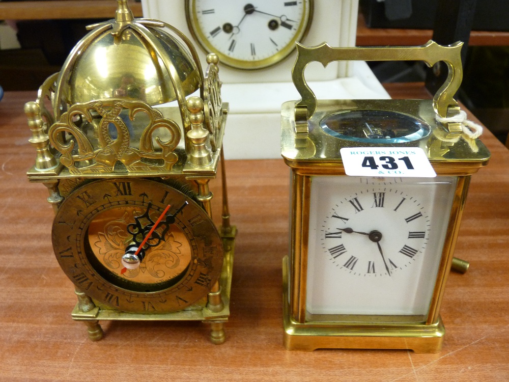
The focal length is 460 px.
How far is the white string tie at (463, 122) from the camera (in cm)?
22.0
